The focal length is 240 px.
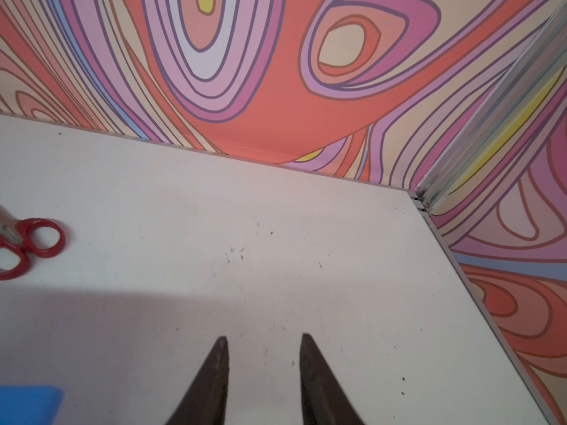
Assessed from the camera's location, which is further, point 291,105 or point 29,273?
point 291,105

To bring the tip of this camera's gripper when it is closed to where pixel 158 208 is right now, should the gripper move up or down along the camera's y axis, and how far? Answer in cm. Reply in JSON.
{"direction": "up", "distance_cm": 5.6}

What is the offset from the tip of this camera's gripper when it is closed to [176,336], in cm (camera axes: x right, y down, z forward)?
(-9.0, 5.4, 11.3)

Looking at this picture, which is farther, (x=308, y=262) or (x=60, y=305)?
(x=308, y=262)

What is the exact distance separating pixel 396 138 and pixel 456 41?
5.57 inches

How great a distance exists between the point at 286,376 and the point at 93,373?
0.156m

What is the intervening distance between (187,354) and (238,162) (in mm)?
292

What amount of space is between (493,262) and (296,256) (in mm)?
304

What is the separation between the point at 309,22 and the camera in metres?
0.328

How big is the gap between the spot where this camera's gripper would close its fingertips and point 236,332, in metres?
0.148

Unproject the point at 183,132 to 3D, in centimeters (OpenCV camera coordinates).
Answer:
(-18.0, -13.3, 41.1)

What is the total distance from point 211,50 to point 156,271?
11.70 inches

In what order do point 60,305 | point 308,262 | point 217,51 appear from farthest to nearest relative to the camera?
point 217,51 → point 308,262 → point 60,305

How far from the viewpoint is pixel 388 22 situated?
1.099ft

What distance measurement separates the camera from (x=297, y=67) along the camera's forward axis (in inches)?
14.24

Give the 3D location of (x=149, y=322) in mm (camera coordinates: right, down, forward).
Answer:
(-124, 94, 210)

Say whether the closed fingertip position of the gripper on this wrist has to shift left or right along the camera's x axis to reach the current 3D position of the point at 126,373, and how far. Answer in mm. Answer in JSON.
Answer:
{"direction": "left", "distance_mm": 119}

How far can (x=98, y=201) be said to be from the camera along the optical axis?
0.926 feet

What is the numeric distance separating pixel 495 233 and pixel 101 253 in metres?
0.531

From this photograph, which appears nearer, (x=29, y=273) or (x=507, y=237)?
(x=29, y=273)

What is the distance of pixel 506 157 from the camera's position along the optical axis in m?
0.383

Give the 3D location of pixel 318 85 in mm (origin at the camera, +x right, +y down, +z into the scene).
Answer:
(53, -187, 379)

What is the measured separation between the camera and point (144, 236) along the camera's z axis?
26.8 centimetres

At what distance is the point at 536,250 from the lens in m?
0.332

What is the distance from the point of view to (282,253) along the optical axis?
0.305 meters

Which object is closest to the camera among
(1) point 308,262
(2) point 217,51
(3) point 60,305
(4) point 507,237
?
(3) point 60,305

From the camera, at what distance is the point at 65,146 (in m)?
0.328
